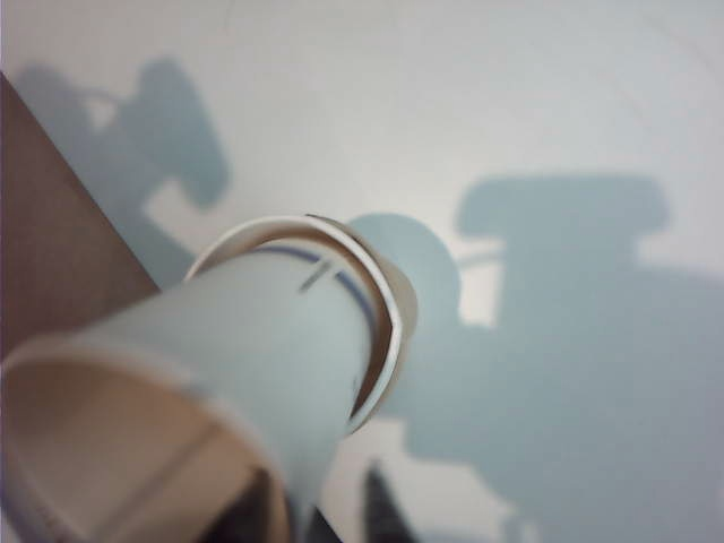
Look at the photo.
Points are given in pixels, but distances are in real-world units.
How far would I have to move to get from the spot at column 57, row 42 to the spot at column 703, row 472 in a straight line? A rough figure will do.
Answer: ~40 cm
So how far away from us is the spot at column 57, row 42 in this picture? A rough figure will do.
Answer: ~30 cm
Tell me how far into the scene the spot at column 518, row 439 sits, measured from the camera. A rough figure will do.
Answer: ~24 cm
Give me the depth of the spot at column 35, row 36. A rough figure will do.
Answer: ~31 cm
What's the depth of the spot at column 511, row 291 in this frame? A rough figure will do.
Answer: ~24 cm
